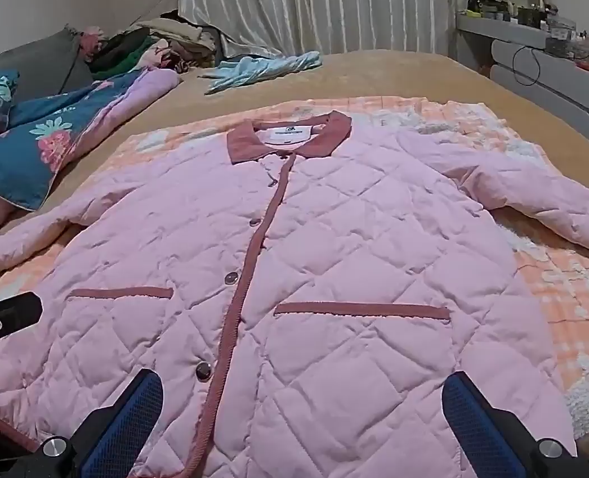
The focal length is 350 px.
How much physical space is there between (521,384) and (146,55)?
2356 millimetres

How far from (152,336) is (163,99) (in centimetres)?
134.7

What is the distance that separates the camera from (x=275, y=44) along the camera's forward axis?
2.54 m

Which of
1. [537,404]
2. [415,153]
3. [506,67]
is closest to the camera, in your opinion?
[537,404]

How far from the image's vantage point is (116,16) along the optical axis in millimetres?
2323

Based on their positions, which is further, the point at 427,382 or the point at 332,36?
the point at 332,36

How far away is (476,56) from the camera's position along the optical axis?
2.38 meters

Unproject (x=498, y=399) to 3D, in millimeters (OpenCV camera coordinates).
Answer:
(137, 104, 183)

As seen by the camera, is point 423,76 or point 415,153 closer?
point 415,153

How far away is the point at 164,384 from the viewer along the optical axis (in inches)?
9.69

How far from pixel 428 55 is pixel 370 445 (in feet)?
5.86

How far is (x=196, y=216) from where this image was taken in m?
0.43

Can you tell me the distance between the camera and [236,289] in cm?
31.0

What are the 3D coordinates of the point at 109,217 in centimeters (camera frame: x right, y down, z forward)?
(-27.6, -3.8, 46.6)

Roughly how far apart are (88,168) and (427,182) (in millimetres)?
842

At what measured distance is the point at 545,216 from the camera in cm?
32.9

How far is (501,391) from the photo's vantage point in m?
0.19

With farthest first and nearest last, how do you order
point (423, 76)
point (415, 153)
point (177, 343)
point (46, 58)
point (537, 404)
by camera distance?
point (46, 58) > point (423, 76) > point (415, 153) > point (177, 343) > point (537, 404)

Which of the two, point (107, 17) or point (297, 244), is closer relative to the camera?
point (297, 244)

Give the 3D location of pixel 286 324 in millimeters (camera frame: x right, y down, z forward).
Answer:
(-6, 67, 269)

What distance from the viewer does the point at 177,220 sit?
1.416 feet

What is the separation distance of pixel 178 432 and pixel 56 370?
0.510 ft

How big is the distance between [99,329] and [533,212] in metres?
0.48
